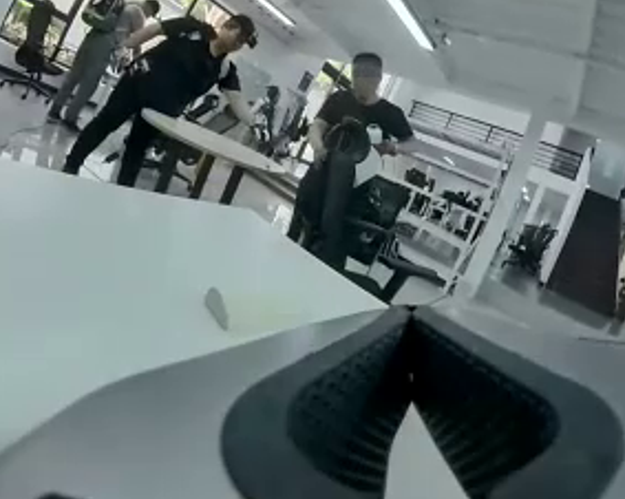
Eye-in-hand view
1. Estimate depth: point x=297, y=319. I need it in feet. Return JSON.
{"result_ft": 1.8}
2. Estimate the distance from the camera to point x=210, y=281. I need it in feet. Return JSON.
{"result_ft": 1.8}
3. How much distance separates the camera from point x=297, y=1? I need it in feet. Return JSON.
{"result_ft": 12.4}
